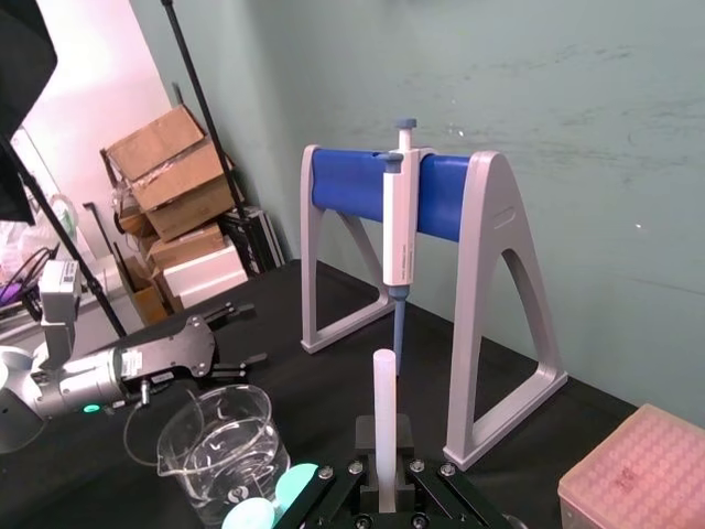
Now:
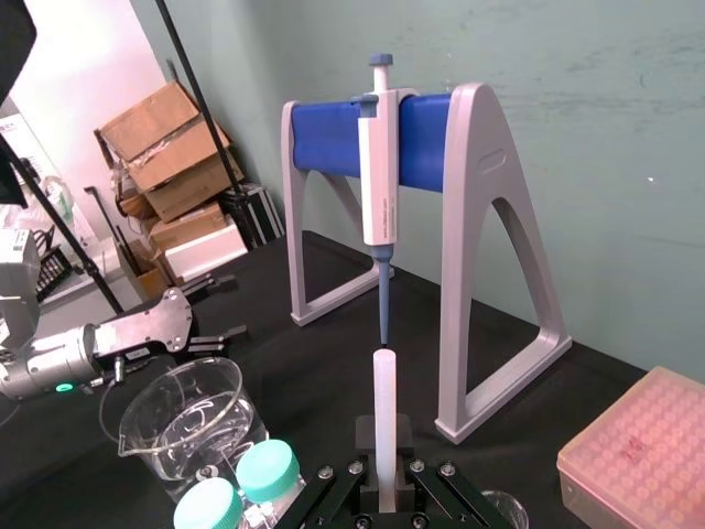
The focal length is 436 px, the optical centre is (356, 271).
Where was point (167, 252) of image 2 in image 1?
[166, 272]
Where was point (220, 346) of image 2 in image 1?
[242, 373]
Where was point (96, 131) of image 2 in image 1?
[102, 151]
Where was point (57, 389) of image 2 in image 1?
[85, 410]
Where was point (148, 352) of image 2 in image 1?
[172, 376]
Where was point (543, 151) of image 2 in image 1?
[539, 194]
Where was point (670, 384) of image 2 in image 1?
[657, 419]
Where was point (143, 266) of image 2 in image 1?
[138, 283]
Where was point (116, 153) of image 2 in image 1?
[119, 173]
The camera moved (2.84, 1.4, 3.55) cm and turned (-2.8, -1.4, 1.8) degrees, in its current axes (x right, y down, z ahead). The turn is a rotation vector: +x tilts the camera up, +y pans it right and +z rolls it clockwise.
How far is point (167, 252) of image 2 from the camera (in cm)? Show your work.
In image 1: (166, 272)
Lens distortion: small
With the camera's turn undone = (166, 272) rotated by (2.8, 1.4, -1.8) degrees = (178, 257)
Shift in x = 178 - 167 = 11 px
Pixels from centre = 178 - 356 = -178 px
Depth = (focal length · move right - pixels from centre · move ahead) / shift = (436 · 2.84 - (-178) · 3.55) / 11 = (1238.24 - (-631.9)) / 11 = 1870.14 / 11 = 170.0 cm
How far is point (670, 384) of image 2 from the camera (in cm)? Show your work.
In image 1: (657, 419)
Lens distortion: small
With the camera's turn undone = (657, 419) rotated by (2.8, 1.4, -1.8) degrees = (673, 388)
Shift in y = 388 - 384 = 4 px, too small to triangulate
Estimated depth ≈ 30.2 cm
